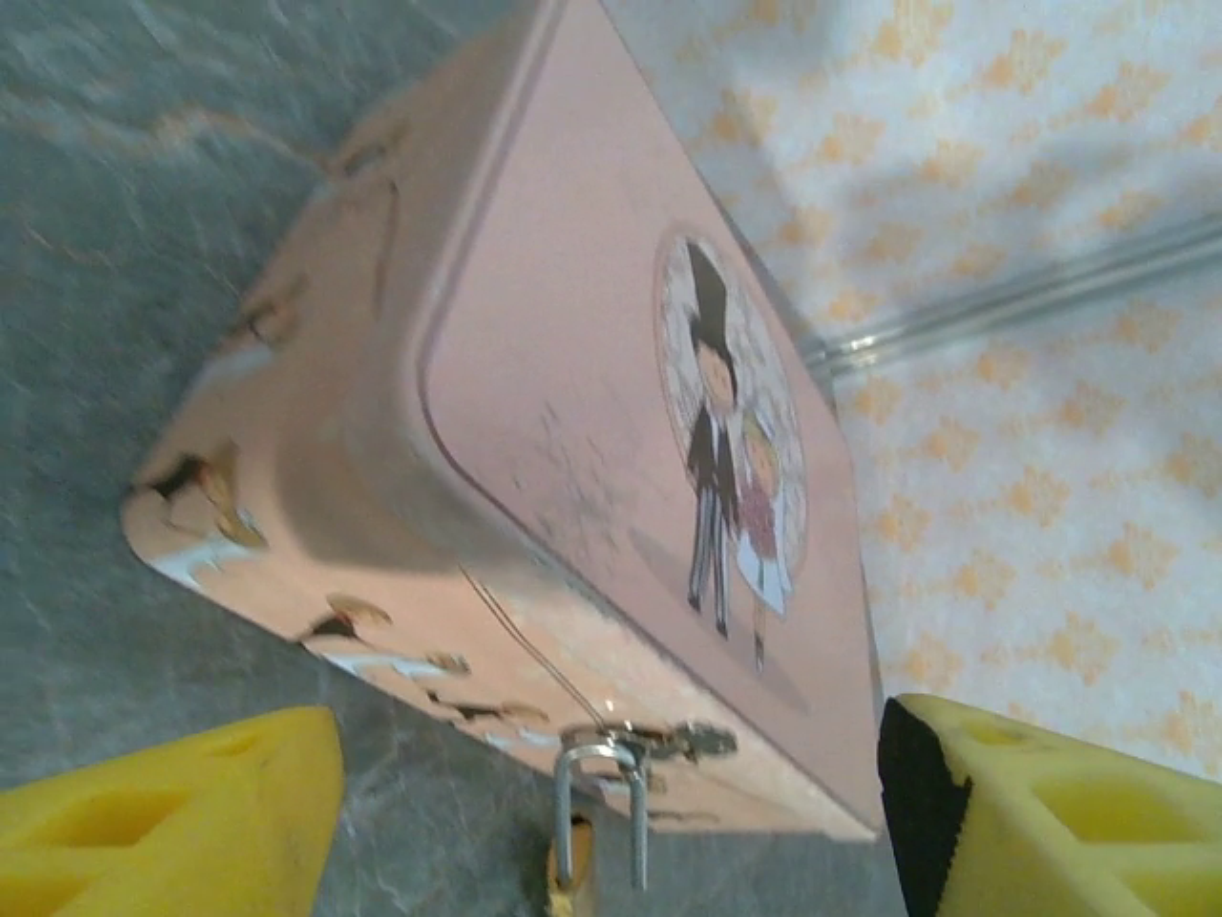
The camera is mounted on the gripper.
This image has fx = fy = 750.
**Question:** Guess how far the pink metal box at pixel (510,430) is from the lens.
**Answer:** 12.9 cm

